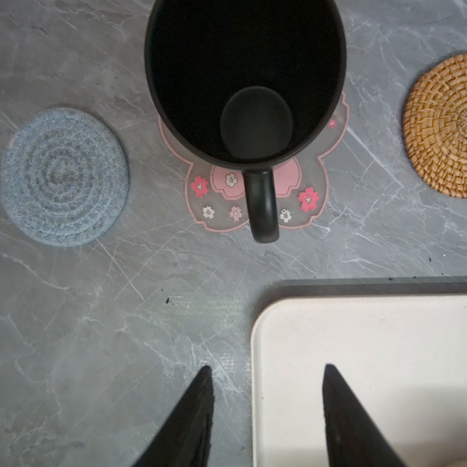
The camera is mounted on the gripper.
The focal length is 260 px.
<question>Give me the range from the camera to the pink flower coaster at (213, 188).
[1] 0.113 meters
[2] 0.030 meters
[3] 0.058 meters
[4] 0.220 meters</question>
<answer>[4] 0.220 meters</answer>
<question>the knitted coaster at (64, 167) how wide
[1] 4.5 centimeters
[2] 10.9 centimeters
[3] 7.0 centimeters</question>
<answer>[2] 10.9 centimeters</answer>
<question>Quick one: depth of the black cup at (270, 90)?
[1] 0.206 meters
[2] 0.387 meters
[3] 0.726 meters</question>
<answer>[1] 0.206 meters</answer>
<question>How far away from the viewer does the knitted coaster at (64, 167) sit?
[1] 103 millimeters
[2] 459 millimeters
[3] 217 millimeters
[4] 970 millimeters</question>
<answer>[3] 217 millimeters</answer>
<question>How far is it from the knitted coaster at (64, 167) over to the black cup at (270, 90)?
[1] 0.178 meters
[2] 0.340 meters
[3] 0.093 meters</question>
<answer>[1] 0.178 meters</answer>
